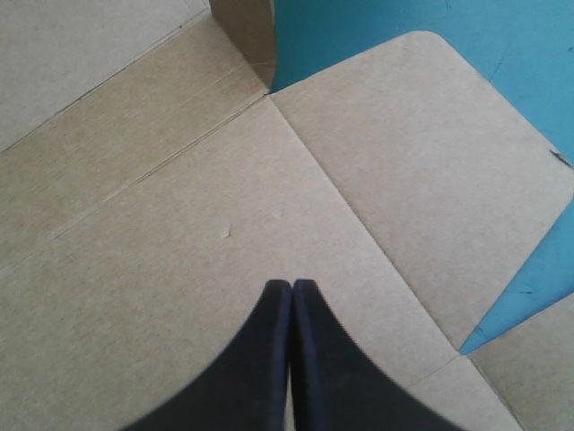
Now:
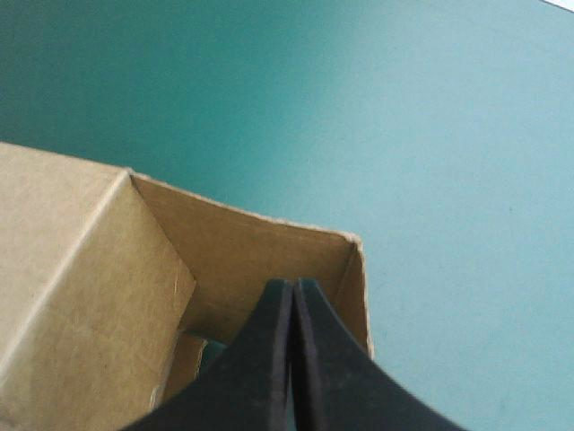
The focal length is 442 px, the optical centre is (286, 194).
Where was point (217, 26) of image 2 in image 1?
out of view
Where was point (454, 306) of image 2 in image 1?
out of view
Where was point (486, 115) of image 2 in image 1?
out of view
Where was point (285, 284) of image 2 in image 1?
on the gripper
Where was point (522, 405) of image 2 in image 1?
out of view
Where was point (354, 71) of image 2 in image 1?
out of view
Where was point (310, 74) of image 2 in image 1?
out of view
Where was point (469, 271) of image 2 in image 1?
out of view
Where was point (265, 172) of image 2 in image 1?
out of view
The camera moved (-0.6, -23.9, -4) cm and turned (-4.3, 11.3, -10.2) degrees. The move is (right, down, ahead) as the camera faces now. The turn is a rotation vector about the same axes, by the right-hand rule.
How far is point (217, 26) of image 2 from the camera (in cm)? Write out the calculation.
Match in image 1: out of view, so can't triangulate
Depth: about 42.2 cm
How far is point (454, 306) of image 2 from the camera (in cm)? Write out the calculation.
Match in image 1: out of view, so can't triangulate
Depth: about 33.5 cm
